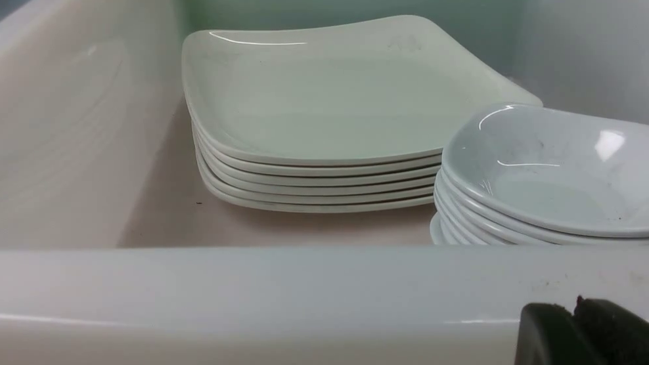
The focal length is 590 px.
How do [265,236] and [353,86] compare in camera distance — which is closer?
[265,236]

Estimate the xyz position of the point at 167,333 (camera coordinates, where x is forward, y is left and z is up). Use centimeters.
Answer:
(13.4, 3.5, -3.4)

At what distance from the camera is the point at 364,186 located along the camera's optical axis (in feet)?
1.20

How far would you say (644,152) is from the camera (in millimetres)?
307

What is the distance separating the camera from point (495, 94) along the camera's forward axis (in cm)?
43.4

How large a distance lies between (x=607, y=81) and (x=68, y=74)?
1.136 ft

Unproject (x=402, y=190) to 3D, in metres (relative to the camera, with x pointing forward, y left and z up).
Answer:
(0.372, -0.050, -0.005)

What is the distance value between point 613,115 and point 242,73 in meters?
0.29

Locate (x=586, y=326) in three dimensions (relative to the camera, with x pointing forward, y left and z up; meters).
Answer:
(0.102, -0.046, -0.025)

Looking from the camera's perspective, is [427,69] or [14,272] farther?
[427,69]

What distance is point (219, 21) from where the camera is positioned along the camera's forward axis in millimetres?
582

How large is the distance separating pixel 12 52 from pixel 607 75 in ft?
1.20

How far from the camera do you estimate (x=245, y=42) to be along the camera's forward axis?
536 mm

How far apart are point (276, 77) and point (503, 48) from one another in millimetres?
247

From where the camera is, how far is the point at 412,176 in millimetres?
369

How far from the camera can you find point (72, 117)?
32.2cm

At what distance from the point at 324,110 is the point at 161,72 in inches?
5.34

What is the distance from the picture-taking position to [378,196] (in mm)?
371

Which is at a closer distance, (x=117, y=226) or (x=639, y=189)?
(x=639, y=189)

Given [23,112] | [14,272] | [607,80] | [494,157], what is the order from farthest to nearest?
[607,80] → [494,157] → [23,112] → [14,272]

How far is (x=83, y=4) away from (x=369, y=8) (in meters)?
0.31

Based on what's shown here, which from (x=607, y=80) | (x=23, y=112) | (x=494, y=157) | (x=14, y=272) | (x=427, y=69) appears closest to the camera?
(x=14, y=272)

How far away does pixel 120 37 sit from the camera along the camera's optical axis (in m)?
0.39
